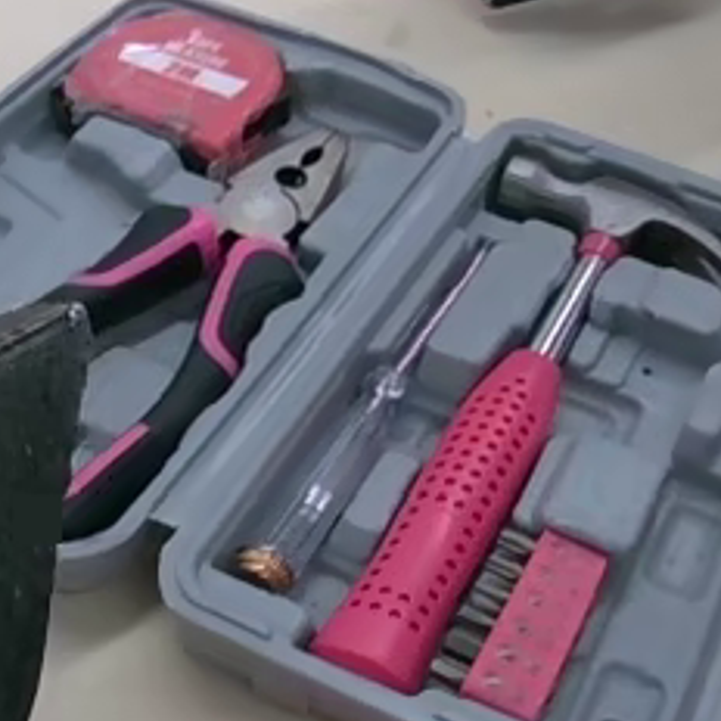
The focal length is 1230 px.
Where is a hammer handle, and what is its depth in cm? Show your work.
Location: (386, 629)
Edges: (408, 494), (491, 536)
Span in the image = √((491 - 408)² + (536 - 494)²) = 93 px
True span ≈ 2.0 cm
Depth = focal length · true span / span in the image = 1230 · 2.0 / 93 = 26.5 cm
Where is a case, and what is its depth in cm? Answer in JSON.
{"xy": [703, 390], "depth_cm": 30.9}
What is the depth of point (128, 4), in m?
0.39
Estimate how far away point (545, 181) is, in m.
0.36
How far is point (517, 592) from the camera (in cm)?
25.6
